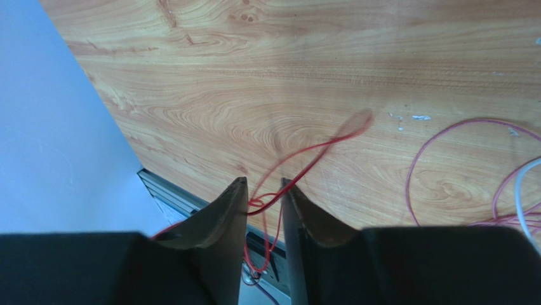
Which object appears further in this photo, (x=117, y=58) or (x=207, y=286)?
(x=117, y=58)

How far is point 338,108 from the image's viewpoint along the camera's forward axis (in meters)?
0.176

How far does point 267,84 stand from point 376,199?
0.117 metres

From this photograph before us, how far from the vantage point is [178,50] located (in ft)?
0.819

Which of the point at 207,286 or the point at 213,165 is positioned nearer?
the point at 207,286

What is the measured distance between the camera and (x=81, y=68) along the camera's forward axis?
493 mm

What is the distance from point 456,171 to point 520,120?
0.041m

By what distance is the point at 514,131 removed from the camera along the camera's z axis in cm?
12.2

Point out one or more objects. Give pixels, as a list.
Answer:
- red cable [305, 152]

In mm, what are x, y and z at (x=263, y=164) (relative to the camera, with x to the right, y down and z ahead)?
(-4, 14, 274)

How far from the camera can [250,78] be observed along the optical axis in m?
0.212

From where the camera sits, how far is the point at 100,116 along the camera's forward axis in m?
0.543

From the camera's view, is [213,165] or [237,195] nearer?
[237,195]

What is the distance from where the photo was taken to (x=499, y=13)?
0.103 metres

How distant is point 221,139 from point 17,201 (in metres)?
0.456

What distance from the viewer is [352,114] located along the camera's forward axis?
0.171 m

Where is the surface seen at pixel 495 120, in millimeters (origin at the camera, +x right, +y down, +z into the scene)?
(104, -14, 124)

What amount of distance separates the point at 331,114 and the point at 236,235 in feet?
0.370
